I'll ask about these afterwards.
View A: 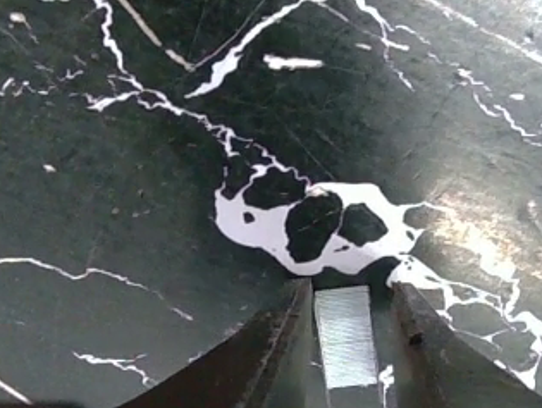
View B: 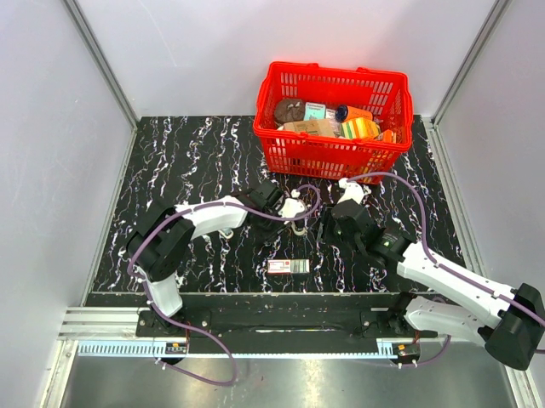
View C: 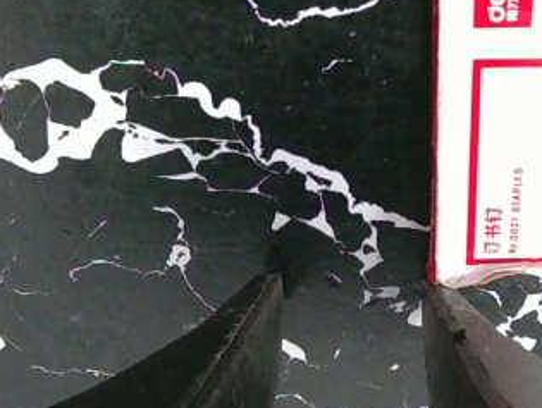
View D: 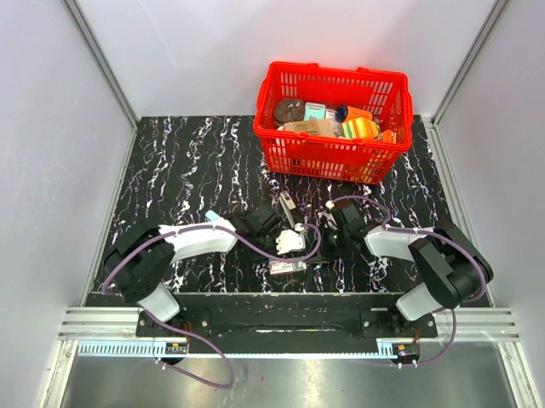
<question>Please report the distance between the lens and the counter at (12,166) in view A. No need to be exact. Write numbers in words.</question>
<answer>Fourteen centimetres.</answer>
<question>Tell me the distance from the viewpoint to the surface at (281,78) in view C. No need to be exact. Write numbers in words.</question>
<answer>Thirteen centimetres.</answer>
